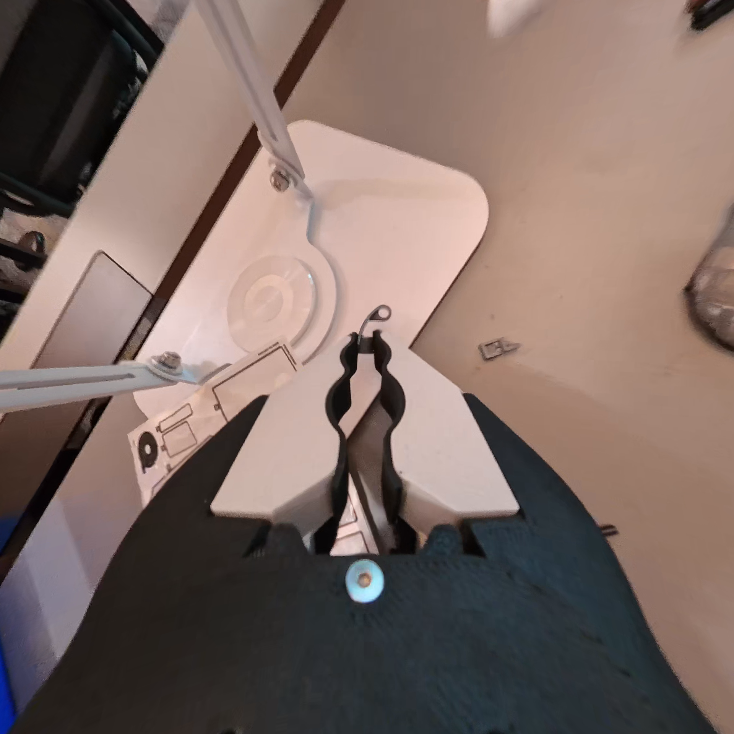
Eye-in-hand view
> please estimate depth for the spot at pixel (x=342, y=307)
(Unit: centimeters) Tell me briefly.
The distance between the lens and the spot at pixel (x=342, y=307) is 17.4 centimeters.
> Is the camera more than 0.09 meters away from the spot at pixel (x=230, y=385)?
yep
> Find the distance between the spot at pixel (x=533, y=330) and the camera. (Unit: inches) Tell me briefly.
Seen from the camera, the spot at pixel (x=533, y=330) lies at a depth of 5.6 inches.
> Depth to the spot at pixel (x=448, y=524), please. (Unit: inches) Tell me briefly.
The depth of the spot at pixel (x=448, y=524) is 2.4 inches.
